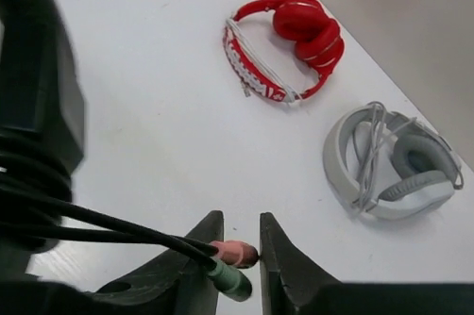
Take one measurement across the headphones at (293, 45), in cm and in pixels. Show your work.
Real span ≈ 18.6 cm
Endpoints: (230, 63), (339, 33)
Apparent span = √((339 - 230)² + (63 - 33)²) = 113 px
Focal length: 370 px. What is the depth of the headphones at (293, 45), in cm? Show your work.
Depth = focal length · real span / apparent span = 370 · 18.6 / 113 = 60.9 cm
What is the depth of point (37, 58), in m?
0.072
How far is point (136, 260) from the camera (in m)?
0.409
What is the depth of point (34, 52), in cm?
7.2
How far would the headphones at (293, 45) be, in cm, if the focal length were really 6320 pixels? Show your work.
Depth = focal length · real span / apparent span = 6320 · 18.6 / 113 = 1040.3 cm
